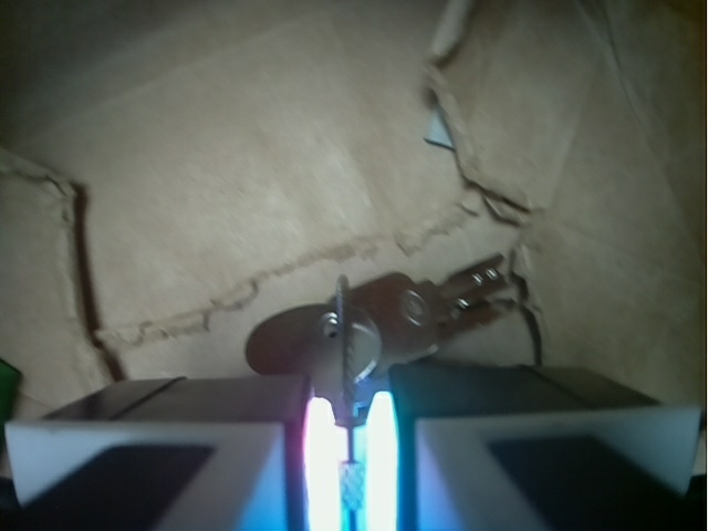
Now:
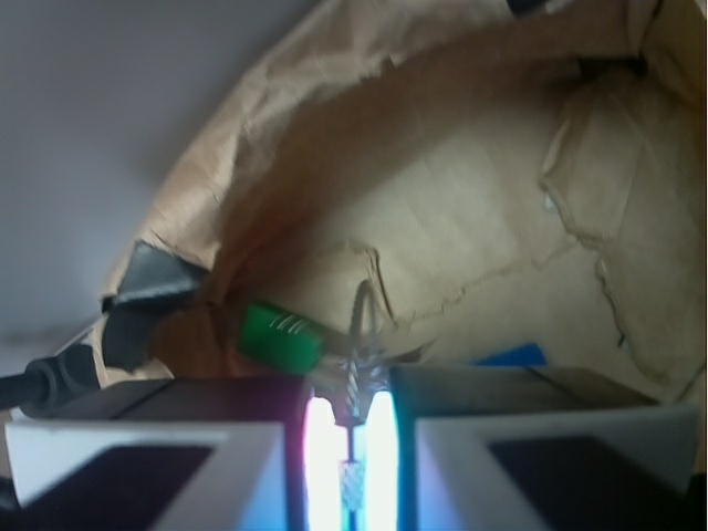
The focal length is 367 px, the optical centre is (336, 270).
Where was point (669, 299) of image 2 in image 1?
[629, 331]
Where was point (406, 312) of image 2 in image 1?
[129, 323]
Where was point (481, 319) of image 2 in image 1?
hidden
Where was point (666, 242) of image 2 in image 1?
[629, 229]
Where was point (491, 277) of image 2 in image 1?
[316, 263]
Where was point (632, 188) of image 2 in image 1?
[579, 125]
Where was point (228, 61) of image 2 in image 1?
out of view
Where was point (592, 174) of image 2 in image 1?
[515, 89]
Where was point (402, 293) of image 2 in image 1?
[127, 282]
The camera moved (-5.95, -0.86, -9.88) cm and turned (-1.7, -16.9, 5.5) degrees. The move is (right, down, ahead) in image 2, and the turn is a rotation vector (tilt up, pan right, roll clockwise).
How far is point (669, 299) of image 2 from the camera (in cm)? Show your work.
Match in image 1: (629, 331)
Lens distortion: too large to triangulate
Depth ≈ 16.5 cm
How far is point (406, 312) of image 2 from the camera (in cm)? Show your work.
Match in image 1: (129, 323)
Lens distortion: small
Corrected for the turn = (129, 323) rotated by (1.7, 16.9, -5.5) degrees = (260, 319)
Disparity in x = 260 - 406 = -146 px
Pixels from centre = 260 - 336 = -76 px
Depth = (focal length * move right - pixels from centre * move ahead) / disparity = (367 * (-5.95) - (-76) * (-9.88)) / (-146) = (-2183.65 - 750.88) / (-146) = -2934.53 / (-146) = 20.1 cm
